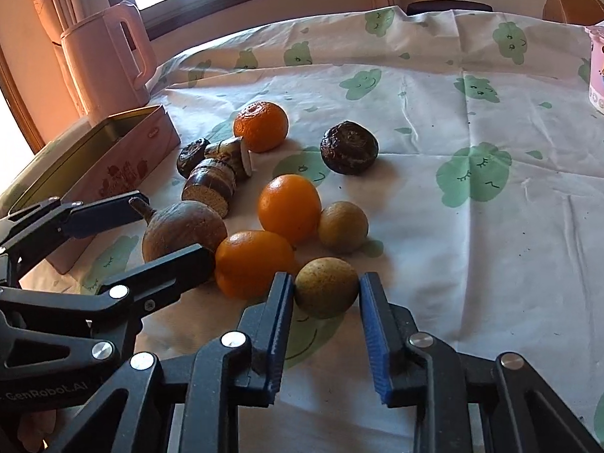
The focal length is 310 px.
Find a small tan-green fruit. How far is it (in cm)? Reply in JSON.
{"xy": [326, 284], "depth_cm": 11.3}
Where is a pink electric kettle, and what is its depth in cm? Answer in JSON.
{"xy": [110, 81], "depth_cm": 42.1}
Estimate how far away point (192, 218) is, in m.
0.141
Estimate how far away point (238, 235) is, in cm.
14.0
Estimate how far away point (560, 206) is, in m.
0.144
